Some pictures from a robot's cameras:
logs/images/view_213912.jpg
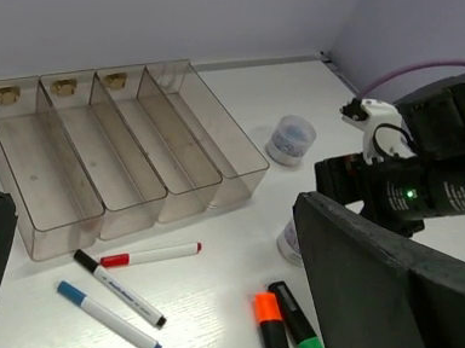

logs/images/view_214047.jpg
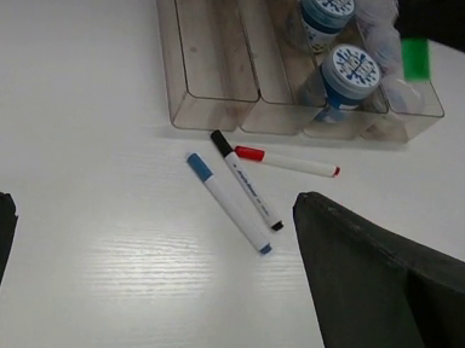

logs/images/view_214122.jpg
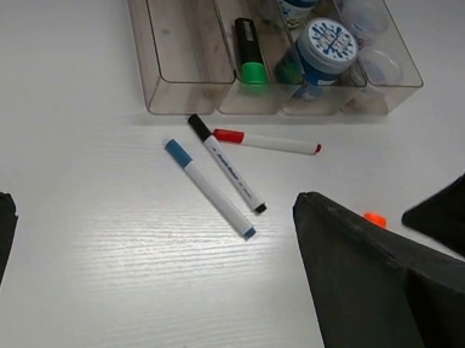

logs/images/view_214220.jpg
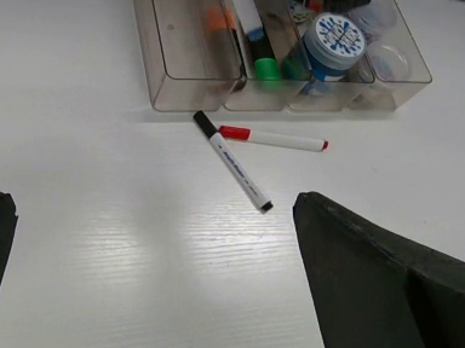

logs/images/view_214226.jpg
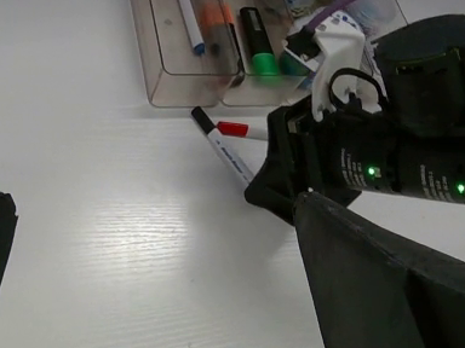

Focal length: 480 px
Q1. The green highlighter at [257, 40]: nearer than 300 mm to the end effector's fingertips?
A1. No.

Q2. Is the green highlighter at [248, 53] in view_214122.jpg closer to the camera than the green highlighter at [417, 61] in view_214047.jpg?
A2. No.

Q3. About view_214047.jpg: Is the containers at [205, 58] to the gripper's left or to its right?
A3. right

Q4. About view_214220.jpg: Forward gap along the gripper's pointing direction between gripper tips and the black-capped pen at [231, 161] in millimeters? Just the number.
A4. 210

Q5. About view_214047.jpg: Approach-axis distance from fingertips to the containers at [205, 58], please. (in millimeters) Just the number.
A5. 360

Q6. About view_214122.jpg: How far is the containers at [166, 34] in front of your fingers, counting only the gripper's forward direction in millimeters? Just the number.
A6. 369

